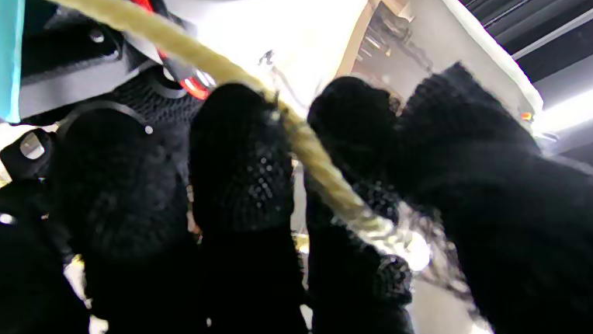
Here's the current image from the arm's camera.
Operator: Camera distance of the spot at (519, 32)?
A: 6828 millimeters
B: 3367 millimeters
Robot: B
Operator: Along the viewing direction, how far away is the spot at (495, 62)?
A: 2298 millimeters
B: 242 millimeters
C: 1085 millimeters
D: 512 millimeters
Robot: C
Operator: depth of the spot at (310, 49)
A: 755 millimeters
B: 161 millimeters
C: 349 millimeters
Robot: A
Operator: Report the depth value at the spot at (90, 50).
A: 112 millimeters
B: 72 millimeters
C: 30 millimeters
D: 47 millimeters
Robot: A
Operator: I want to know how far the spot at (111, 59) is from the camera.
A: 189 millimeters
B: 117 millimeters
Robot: B
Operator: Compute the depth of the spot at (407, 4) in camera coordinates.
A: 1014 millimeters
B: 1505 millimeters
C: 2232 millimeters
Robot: A
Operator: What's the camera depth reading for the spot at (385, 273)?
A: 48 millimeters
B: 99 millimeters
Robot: B
